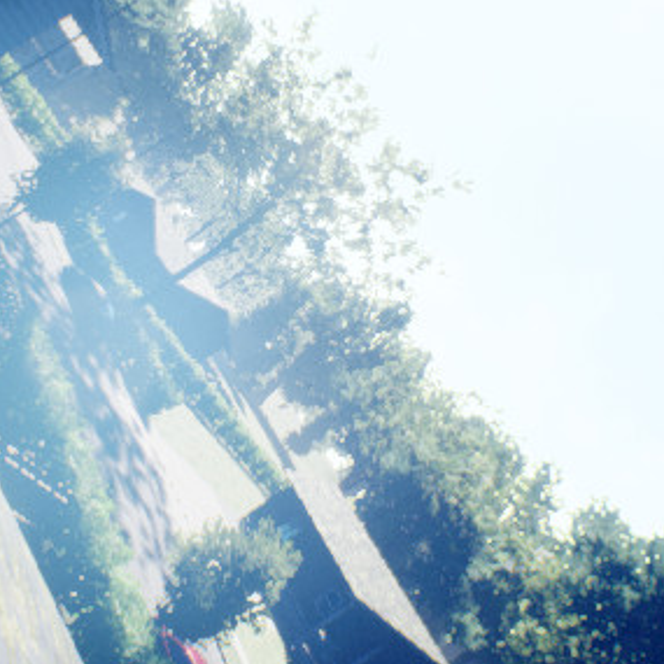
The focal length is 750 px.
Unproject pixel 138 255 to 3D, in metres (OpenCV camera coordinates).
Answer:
(-18.11, -7.31, 66.79)

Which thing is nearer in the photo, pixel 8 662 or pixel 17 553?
pixel 8 662

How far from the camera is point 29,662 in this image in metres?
3.08

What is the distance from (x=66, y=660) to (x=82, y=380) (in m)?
29.5

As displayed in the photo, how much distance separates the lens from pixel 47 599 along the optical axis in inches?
183

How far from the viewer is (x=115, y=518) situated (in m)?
26.4

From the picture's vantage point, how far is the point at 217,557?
2014 cm

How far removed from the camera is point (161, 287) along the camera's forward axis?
49.9m

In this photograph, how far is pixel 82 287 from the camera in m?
40.4

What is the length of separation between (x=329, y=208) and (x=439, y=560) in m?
42.4

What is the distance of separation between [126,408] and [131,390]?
364 cm

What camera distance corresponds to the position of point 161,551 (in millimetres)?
29667

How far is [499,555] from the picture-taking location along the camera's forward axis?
7502 centimetres

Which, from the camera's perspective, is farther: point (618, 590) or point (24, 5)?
point (618, 590)

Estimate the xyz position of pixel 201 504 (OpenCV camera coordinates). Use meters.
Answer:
(-7.56, 9.35, 42.56)

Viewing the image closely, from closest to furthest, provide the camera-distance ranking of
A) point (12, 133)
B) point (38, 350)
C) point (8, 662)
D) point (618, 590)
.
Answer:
point (8, 662) → point (38, 350) → point (12, 133) → point (618, 590)

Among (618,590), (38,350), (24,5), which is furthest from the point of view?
(618,590)

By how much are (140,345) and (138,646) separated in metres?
27.9

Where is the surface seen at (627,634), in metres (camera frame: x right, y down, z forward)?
(21.62, 22.15, 63.02)

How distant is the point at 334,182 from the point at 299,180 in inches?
139

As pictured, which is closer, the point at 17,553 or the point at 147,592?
the point at 17,553

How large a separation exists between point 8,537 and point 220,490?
161 ft

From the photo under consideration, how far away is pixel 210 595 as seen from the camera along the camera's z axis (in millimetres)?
20214
